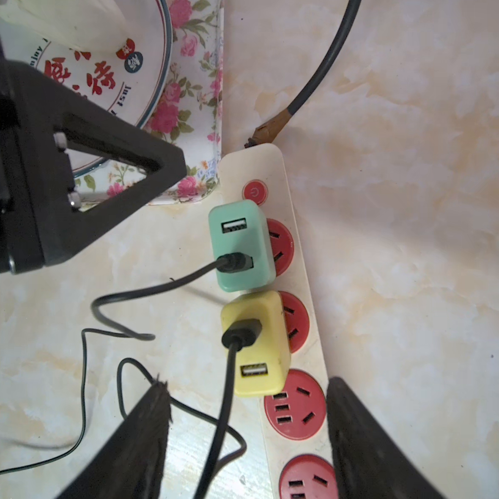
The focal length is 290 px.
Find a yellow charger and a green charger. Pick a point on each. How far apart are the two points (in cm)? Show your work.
Yellow charger: pixel (259, 343), depth ≈ 13.3 cm
Green charger: pixel (241, 247), depth ≈ 14.0 cm
Difference across the image ≈ 4.2 cm
Depth difference = 14.0 - 13.3 = 0.7 cm
Distance = √(difference across the image² + depth difference²) = √(4.2² + 0.7²) = 4.3 cm
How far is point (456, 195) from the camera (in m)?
0.201
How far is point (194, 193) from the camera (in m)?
0.231
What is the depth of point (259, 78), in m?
0.239
